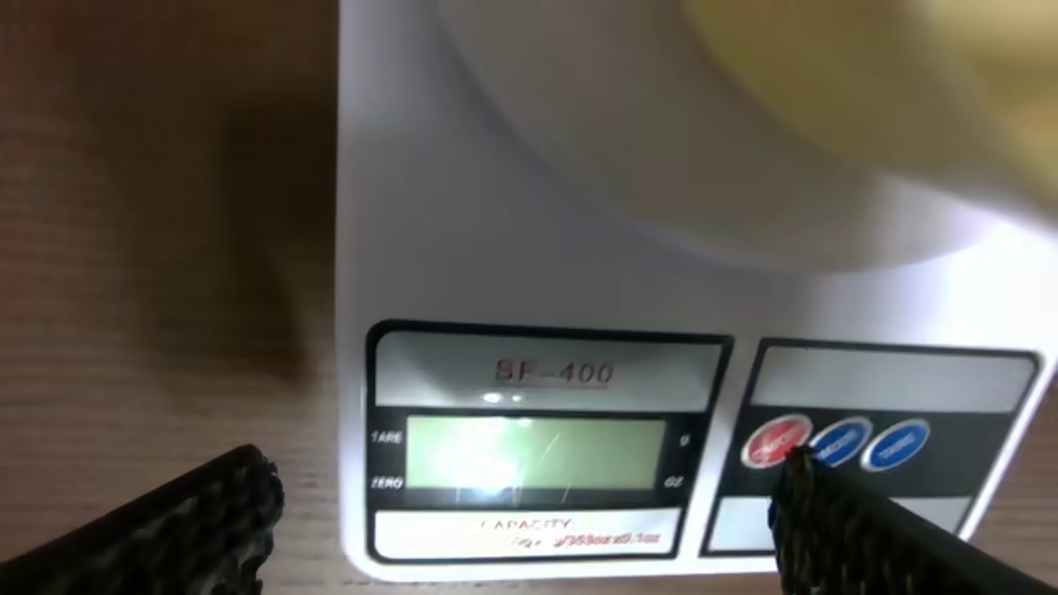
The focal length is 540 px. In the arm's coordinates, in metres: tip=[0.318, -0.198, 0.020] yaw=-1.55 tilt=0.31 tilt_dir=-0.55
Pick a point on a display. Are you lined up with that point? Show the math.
Display: pixel (526, 452)
Going straight down, the gripper lands at: (519, 459)
Error right in the picture ≈ 0.001 m
Error up in the picture ≈ 0.002 m
Picture right, in the arm's axes = (cos(yaw), sin(yaw)) = (cos(-1.55), sin(-1.55)) = (0.021, -1.000)
Picture up, in the arm's axes = (-sin(yaw), cos(yaw)) = (1.000, 0.021)
Move = error right * picture right + error up * picture up = 0.001 * (0.021, -1.000) + 0.002 * (1.000, 0.021) = (0.002, -0.001) m
New position = tip + move = (0.318, -0.198) + (0.002, -0.001) = (0.320, -0.199) m
Length of the move = sqrt(0.002^2 + (-0.001)^2) = 0.002 m
Lined up (within 0.02 m)? 0.002 < 0.02, so yes
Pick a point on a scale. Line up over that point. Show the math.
Scale: pixel (546, 281)
Going straight down, the gripper lands at: (519, 459)
Error right in the picture ≈ 0.004 m
Error up in the picture ≈ 0.037 m
Picture right, in the arm's axes = (cos(yaw), sin(yaw)) = (cos(-1.55), sin(-1.55)) = (0.021, -1.000)
Picture up, in the arm's axes = (-sin(yaw), cos(yaw)) = (1.000, 0.021)
Move = error right * picture right + error up * picture up = 0.004 * (0.021, -1.000) + 0.037 * (1.000, 0.021) = (0.037, -0.003) m
New position = tip + move = (0.318, -0.198) + (0.037, -0.003) = (0.355, -0.201) m
Length of the move = sqrt(0.037^2 + (-0.003)^2) = 0.037 m
Lined up before the move (within 0.02 m)? 0.037 >= 0.02, so no
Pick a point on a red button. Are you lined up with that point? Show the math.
Red button: pixel (776, 443)
Going straight down, the gripper lands at: (519, 459)
Error right in the picture ≈ 0.055 m
Error up in the picture ≈ 0.000 m
Picture right, in the arm's axes = (cos(yaw), sin(yaw)) = (cos(-1.55), sin(-1.55)) = (0.021, -1.000)
Picture up, in the arm's axes = (-sin(yaw), cos(yaw)) = (1.000, 0.021)
Move = error right * picture right + error up * picture up = 0.055 * (0.021, -1.000) + 0.000 * (1.000, 0.021) = (0.001, -0.055) m
New position = tip + move = (0.318, -0.198) + (0.001, -0.055) = (0.319, -0.253) m
Length of the move = sqrt(0.001^2 + (-0.055)^2) = 0.055 m
Lined up (within 0.02 m)? 0.055 >= 0.02, so no
